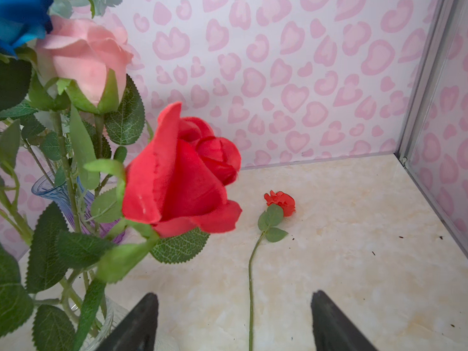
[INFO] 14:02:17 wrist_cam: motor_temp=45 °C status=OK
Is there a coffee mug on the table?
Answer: No, there isn't.
what's the side-to-side gap from the fingers to the red rose seen at (279,203)
Answer in millimetres.
Answer: right 116 millimetres
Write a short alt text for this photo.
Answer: Artificial roses stand in front of a heart-patterned pink wall as a gripper reaches over a pale surface.
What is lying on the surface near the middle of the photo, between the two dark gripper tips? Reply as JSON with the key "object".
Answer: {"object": "a long-stemmed artificial flower"}
How far does the TCP still need to travel forward to reach the level of the red rose seen at (279,203)? Answer in millimetres.
Answer: 367 millimetres
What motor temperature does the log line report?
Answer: The log line reports a motor temperature of 45 °C.
